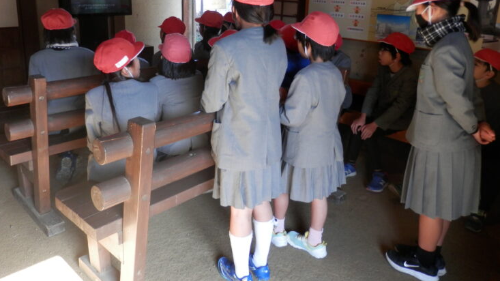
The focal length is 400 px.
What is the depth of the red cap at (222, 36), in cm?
223.0
